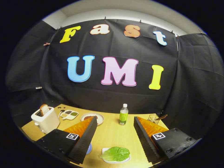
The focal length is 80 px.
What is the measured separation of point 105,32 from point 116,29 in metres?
0.135

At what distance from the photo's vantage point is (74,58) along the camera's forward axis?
0.750 meters

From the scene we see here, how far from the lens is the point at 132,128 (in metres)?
0.468

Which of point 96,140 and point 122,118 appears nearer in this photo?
point 96,140

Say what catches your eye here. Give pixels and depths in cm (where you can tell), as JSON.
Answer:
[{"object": "small white tray", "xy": [105, 160]}, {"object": "crinkled green leaf", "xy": [115, 153]}, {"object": "white toaster", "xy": [45, 120]}, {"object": "pale wooden bench", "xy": [110, 135], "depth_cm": 40.1}, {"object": "green-labelled clear bottle", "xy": [123, 115]}]

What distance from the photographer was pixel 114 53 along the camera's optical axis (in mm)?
731

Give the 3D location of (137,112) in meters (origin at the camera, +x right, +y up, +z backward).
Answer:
(0.300, -0.387, -0.795)

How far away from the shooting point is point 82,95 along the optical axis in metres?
0.798

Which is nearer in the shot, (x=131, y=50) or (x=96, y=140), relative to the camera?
(x=96, y=140)

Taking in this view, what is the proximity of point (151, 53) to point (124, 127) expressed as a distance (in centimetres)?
89.6

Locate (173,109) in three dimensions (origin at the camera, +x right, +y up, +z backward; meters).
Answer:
(0.801, -0.377, -0.716)

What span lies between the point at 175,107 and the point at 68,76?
1.405 meters

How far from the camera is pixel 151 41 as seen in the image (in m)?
0.716

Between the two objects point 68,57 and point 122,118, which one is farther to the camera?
point 68,57

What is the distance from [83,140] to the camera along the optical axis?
0.061 m

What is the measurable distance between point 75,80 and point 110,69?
40.3 cm

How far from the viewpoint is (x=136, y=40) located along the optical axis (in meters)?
0.717

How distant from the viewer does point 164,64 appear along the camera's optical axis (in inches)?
29.23
